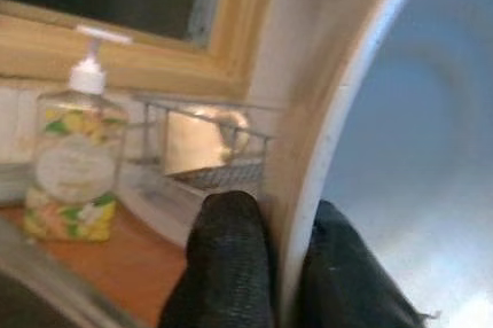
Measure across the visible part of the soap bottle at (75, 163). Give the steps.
Real size ≈ 17.8 cm
Edge pixels: (67, 238), (92, 27)
Apparent size = √((92 - 67)² + (238 - 27)²) = 212 px
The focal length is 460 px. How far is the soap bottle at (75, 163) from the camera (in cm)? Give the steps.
Distance from the camera = focal length · real size / apparent size = 460 · 17.8 / 212 = 38.6 cm
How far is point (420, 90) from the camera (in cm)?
13.5
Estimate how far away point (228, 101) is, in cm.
73.8
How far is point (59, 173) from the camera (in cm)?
38.1
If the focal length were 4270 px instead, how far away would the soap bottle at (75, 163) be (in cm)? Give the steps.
Distance from the camera = focal length · real size / apparent size = 4270 · 17.8 / 212 = 358.5 cm
